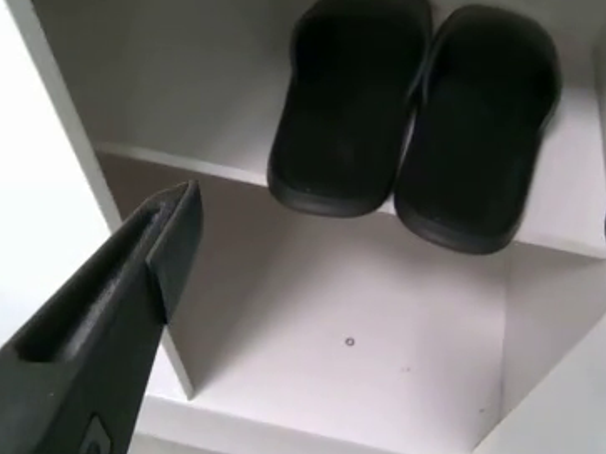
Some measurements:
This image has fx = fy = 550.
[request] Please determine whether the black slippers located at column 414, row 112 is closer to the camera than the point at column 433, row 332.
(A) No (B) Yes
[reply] B
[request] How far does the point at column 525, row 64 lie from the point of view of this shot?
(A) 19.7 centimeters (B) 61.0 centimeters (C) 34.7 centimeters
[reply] C
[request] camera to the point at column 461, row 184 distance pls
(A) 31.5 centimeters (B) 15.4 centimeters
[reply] A
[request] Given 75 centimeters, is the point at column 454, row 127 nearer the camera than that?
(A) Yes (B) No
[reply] A
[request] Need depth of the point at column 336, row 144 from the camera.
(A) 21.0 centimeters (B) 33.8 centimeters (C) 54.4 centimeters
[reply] B
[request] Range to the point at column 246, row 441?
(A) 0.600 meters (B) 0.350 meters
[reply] A
